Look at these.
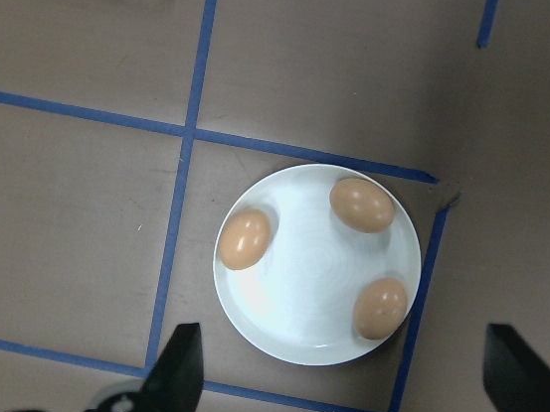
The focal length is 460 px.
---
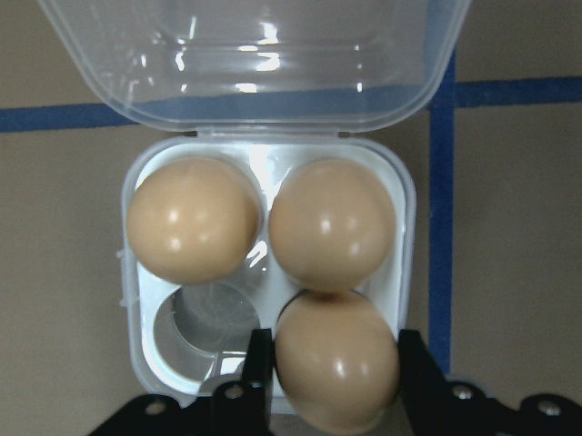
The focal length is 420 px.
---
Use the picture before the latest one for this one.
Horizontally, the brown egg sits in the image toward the right.
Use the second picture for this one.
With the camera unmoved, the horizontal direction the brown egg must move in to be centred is right.
